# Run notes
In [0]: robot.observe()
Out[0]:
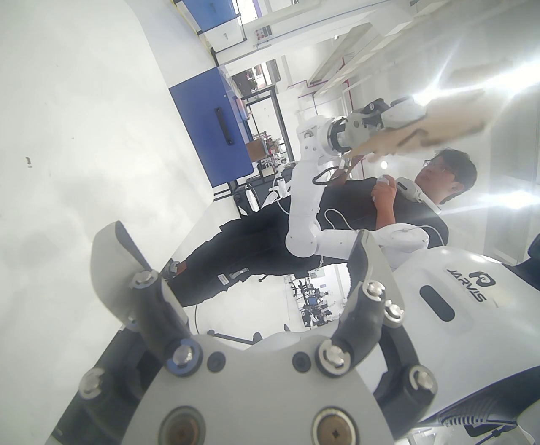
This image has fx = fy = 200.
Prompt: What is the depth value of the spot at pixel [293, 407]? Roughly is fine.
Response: The z-distance from the camera to the spot at pixel [293, 407] is 0.05 metres.

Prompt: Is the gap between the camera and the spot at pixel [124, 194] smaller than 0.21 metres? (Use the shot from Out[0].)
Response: No

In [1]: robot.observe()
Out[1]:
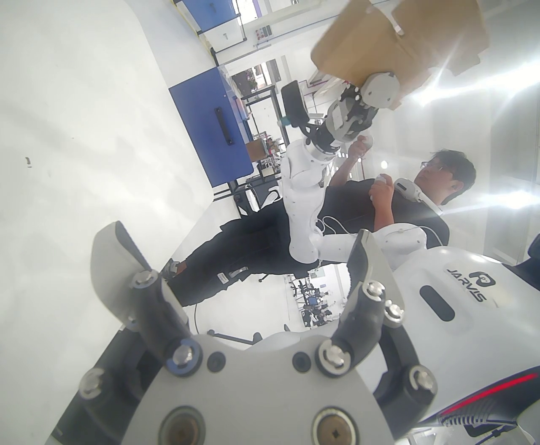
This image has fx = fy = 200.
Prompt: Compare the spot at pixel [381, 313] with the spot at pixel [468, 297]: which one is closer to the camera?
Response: Between the spot at pixel [381, 313] and the spot at pixel [468, 297], the lens is nearest to the spot at pixel [381, 313].

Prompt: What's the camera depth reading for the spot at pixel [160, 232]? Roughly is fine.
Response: Judging by eye, the spot at pixel [160, 232] is 0.38 metres from the camera.

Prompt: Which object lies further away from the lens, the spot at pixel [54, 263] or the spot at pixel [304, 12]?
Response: Comparing how far the spot at pixel [54, 263] and the spot at pixel [304, 12] are from the camera, the farther is the spot at pixel [304, 12].

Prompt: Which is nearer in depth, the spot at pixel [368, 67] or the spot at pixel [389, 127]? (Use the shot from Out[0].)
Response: Of the spot at pixel [368, 67] and the spot at pixel [389, 127], the shallower in depth is the spot at pixel [389, 127].

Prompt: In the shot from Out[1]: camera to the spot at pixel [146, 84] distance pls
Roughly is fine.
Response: The distance between the camera and the spot at pixel [146, 84] comes out to 0.48 metres.

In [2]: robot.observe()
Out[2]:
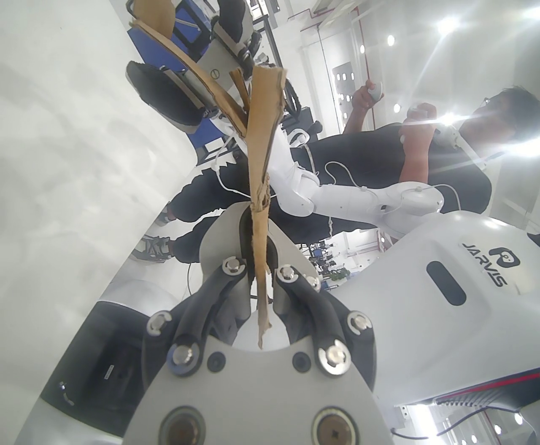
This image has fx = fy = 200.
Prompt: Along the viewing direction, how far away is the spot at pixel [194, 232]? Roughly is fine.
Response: The range from the camera to the spot at pixel [194, 232] is 0.96 metres.

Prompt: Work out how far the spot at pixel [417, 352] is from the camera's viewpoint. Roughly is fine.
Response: The spot at pixel [417, 352] lies at roughly 0.27 metres from the camera.

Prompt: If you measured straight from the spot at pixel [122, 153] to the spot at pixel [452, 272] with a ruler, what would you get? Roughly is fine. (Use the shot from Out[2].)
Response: The estimated distance from the spot at pixel [452, 272] to the spot at pixel [122, 153] is 0.56 metres.

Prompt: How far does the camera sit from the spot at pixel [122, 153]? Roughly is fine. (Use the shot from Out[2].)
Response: The camera sees the spot at pixel [122, 153] at a depth of 0.35 metres.

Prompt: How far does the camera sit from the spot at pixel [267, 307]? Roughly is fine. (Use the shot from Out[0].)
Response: The camera sees the spot at pixel [267, 307] at a depth of 3.49 metres.

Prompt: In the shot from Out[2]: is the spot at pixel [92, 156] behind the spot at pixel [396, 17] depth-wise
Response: No

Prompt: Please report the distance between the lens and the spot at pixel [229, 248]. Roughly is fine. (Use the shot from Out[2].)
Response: The depth of the spot at pixel [229, 248] is 0.11 metres.

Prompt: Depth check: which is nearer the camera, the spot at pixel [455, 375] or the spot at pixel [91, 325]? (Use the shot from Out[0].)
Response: Of the spot at pixel [91, 325] and the spot at pixel [455, 375], the one nearer the lens is the spot at pixel [91, 325].

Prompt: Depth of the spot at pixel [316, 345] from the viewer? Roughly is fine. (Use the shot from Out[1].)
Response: Along the camera's viewing axis, the spot at pixel [316, 345] is 0.06 metres out.

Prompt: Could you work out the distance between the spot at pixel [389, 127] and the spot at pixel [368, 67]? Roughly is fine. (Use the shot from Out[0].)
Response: Going straight from the spot at pixel [389, 127] to the spot at pixel [368, 67] covers 7.71 metres.

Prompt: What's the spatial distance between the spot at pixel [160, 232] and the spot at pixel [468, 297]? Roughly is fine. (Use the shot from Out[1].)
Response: The distance from the spot at pixel [160, 232] to the spot at pixel [468, 297] is 0.52 metres.

